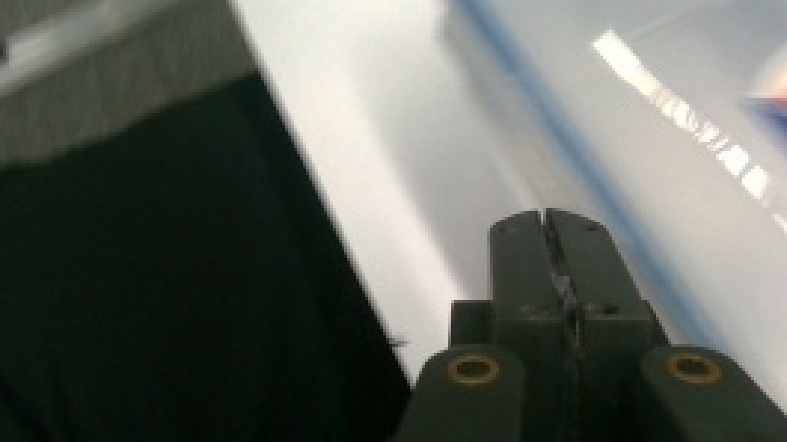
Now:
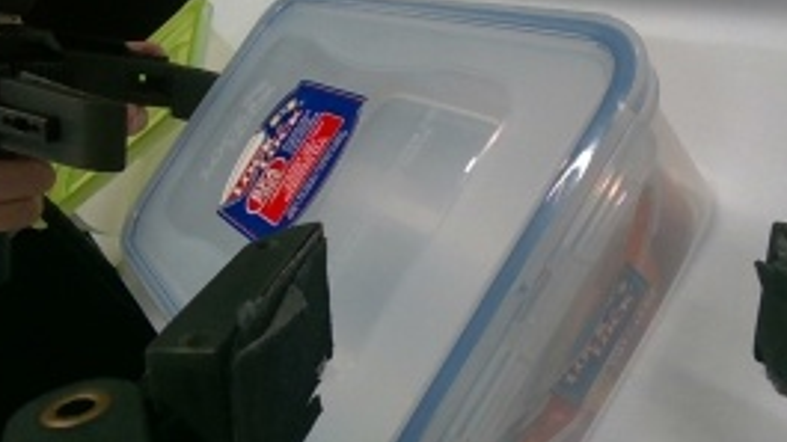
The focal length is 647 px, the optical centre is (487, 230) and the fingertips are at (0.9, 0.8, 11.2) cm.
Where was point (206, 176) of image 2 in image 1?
[691, 2]
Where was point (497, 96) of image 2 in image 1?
out of view
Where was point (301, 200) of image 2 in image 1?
out of view
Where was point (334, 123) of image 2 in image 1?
out of view
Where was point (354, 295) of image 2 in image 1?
out of view
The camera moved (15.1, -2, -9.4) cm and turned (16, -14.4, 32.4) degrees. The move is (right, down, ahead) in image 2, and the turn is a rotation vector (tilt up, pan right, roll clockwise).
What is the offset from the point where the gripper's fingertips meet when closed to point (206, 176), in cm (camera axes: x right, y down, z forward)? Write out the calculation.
Same point in image 1: (691, 2)
Lens distortion: small
Corrected for the turn = (691, 2) rotated by (-16, 14.4, -32.4) degrees = (742, 55)
Shift in x = 742 - 206 = 536 px
Pixels from centre = 742 - 487 = 255 px
Depth = (focal length * move right - pixels from centre * move ahead) / shift = (647 * 15.1 - 255 * (-9.4)) / 536 = (9769.7 - (-2397)) / 536 = 12166.7 / 536 = 22.7 cm
Right of the camera = (x - centre x) * depth / focal length = (206 - 487) * 22.7 / 647 = -9.9 cm
Down from the camera = (y - centre y) * depth / focal length = (176 - 230) * 22.7 / 647 = -1.9 cm
From the fingertips = (right, down, depth) - fingertips = (-9.9, -1.9, 22.7) - (0.9, 0.8, 11.2) = (-10.8, -2.7, 11.5) cm
Would the fingertips close on that exact spot? no
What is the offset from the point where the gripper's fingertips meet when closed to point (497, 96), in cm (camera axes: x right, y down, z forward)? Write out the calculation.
Same point in image 1: out of view, so can't triangulate
Depth by eye ≈ 14.8 cm
Right of the camera = (x - centre x) * depth / focal length = (497 - 487) * 14.8 / 647 = 0.2 cm
Down from the camera = (y - centre y) * depth / focal length = (96 - 230) * 14.8 / 647 = -3.1 cm
From the fingertips = (right, down, depth) - fingertips = (0.2, -3.1, 14.8) - (0.9, 0.8, 11.2) = (-0.7, -3.9, 3.6) cm
Would the fingertips close on that exact spot? no
